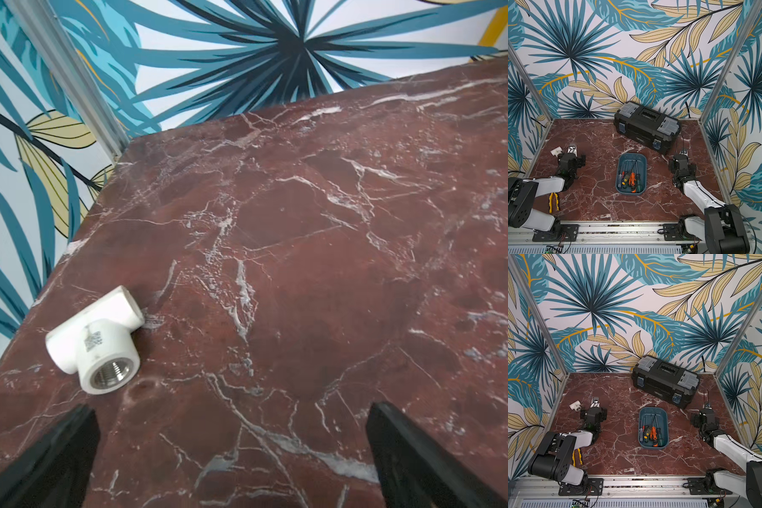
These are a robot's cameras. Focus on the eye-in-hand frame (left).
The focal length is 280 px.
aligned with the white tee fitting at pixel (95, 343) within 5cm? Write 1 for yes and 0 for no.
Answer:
0
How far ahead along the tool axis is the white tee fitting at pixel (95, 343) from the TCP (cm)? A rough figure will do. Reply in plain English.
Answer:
8cm ahead.
